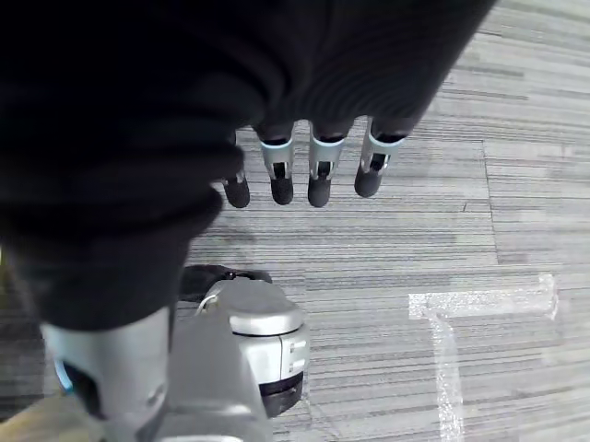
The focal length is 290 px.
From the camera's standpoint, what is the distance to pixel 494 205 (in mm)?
692

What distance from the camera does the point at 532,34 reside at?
749mm

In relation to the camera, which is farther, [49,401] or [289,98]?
[49,401]

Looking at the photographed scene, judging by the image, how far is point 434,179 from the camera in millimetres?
672

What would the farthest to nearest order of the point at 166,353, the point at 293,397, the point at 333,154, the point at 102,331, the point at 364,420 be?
1. the point at 364,420
2. the point at 293,397
3. the point at 333,154
4. the point at 166,353
5. the point at 102,331

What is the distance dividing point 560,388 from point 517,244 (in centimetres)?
33.5

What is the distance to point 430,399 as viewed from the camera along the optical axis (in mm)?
603

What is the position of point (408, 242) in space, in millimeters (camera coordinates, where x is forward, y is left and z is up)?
(650, -286, -17)

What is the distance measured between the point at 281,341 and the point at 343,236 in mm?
410

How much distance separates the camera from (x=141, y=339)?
0.073 metres

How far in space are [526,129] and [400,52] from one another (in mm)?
916

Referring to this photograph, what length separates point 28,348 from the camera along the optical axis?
50.6cm

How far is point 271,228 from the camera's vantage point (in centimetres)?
61.0

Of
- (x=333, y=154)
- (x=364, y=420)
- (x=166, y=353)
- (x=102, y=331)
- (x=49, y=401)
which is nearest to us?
(x=102, y=331)

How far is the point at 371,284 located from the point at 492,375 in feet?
1.084

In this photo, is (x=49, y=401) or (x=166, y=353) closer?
(x=166, y=353)

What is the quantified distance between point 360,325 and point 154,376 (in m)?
0.564

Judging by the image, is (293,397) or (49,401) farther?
(293,397)

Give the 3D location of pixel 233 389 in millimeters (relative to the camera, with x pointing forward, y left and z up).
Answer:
(160, 26, -85)

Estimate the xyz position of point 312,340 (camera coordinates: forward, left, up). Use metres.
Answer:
(0.586, -0.063, -0.213)

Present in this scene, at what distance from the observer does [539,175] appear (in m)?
0.718

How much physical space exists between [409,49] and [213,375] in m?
0.173

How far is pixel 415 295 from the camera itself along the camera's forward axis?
63.4 cm
